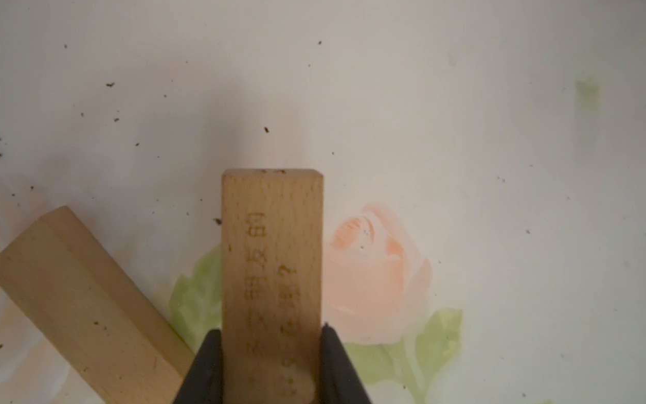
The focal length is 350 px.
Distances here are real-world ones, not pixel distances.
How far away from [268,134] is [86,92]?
0.065 m

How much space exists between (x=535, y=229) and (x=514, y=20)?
0.074 m

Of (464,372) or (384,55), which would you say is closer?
(384,55)

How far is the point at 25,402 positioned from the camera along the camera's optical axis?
0.403ft

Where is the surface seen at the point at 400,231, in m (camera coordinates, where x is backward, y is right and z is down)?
(-0.138, 0.028, 0.009)

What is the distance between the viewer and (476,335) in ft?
0.500

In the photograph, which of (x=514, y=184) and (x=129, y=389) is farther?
(x=514, y=184)

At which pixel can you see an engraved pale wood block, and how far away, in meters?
[272,240], 0.083 meters

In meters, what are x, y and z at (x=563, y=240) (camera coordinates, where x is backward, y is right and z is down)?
(-0.152, 0.091, 0.012)

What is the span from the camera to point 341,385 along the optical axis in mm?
75

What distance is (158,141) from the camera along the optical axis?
11.5cm

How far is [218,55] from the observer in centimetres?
11.3

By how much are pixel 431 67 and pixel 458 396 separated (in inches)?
4.74

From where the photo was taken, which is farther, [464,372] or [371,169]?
[464,372]

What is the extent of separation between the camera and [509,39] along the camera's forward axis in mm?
133

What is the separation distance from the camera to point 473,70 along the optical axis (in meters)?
0.132

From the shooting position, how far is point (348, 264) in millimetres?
137

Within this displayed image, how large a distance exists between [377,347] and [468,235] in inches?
2.09
